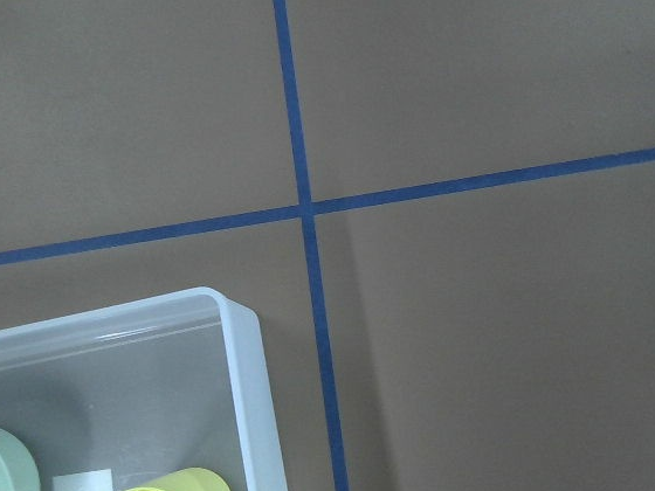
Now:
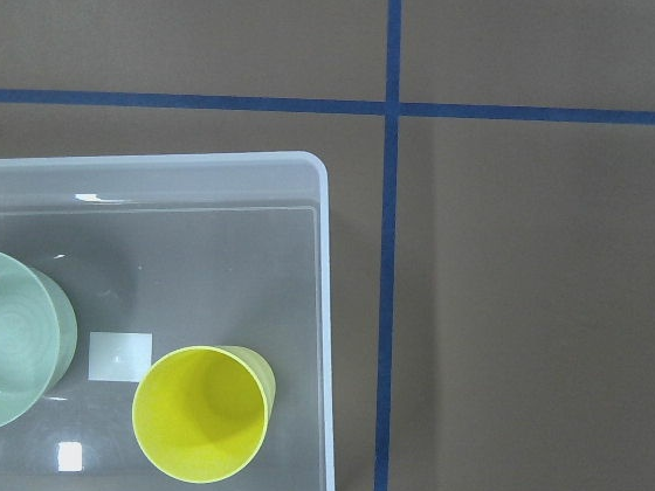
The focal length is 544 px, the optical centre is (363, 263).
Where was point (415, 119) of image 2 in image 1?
[330, 216]
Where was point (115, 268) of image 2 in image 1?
[68, 410]
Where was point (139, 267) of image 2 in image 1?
[91, 405]
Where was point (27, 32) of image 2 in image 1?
out of view
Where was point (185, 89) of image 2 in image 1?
[111, 227]
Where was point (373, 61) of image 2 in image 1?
[280, 169]
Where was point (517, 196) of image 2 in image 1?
[440, 272]
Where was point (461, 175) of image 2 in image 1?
[382, 261]
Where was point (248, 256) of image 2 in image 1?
[191, 376]
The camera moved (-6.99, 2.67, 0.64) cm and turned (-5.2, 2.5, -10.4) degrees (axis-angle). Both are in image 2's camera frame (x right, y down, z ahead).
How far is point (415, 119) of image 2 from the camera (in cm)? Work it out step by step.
In image 1: (330, 216)
Lens distortion: small
Corrected for the turn = (330, 216) rotated by (5.2, -2.5, 10.4) degrees = (319, 158)
Disparity in x = 319 - 415 = -96 px
Pixels from centre = 319 - 363 = -44 px
Depth = (focal length · move right - pixels from centre · move ahead) / disparity = (544 · (-6.99) - (-44) · 0.64) / (-96) = (-3802.56 - (-28.16)) / (-96) = -3774.4 / (-96) = 39.3 cm
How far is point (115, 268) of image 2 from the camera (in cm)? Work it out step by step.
In image 1: (68, 410)
Lens distortion: small
Corrected for the turn = (68, 410) rotated by (5.2, -2.5, 10.4) degrees = (24, 304)
Disparity in x = 24 - 115 = -91 px
Pixels from centre = 24 - 363 = -339 px
Depth = (focal length · move right - pixels from centre · move ahead) / disparity = (544 · (-6.99) - (-339) · 0.64) / (-91) = (-3802.56 - (-216.96)) / (-91) = -3585.6 / (-91) = 39.4 cm
